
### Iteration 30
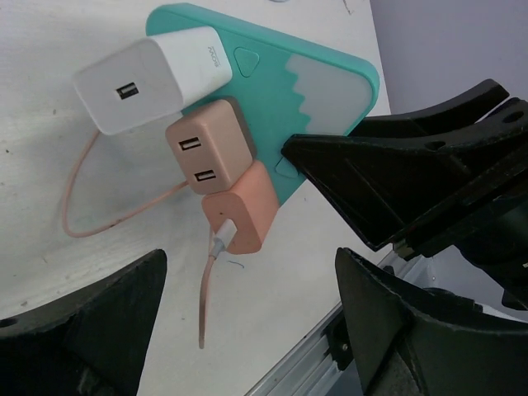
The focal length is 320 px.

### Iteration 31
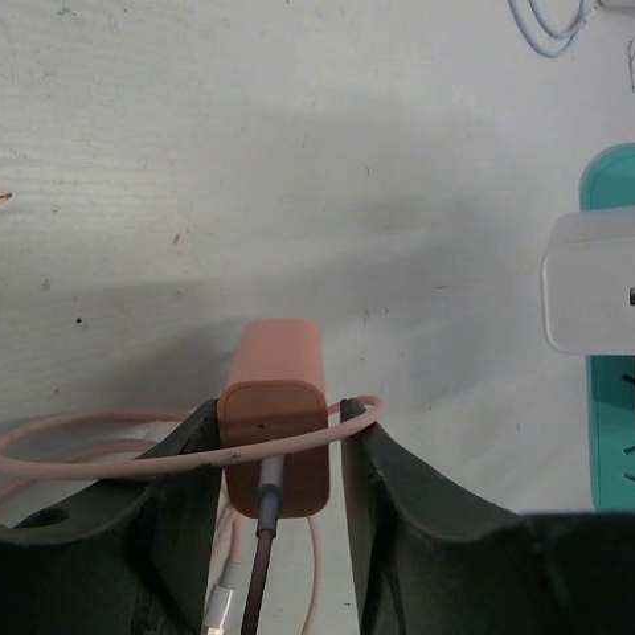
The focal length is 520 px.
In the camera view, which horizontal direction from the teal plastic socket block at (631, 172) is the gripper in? left
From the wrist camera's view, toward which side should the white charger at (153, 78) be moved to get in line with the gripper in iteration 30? right
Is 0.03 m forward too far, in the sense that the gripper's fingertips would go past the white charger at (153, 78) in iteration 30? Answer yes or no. no
